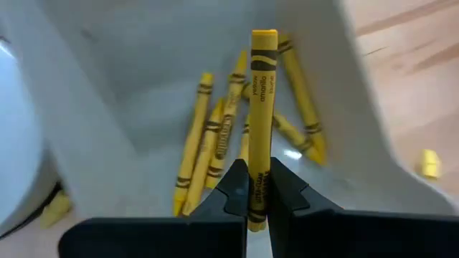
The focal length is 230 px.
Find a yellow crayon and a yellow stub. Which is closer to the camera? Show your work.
Yellow crayon: pixel (238, 76), depth ≈ 14.8 cm
Yellow stub: pixel (431, 165), depth ≈ 18.6 cm
Depths: 14.8 < 18.6
Closer to the camera: yellow crayon
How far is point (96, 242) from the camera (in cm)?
3.5
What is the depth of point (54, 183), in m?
0.128
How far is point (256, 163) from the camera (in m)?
0.085
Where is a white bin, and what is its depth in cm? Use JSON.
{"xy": [117, 54], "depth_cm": 13.7}
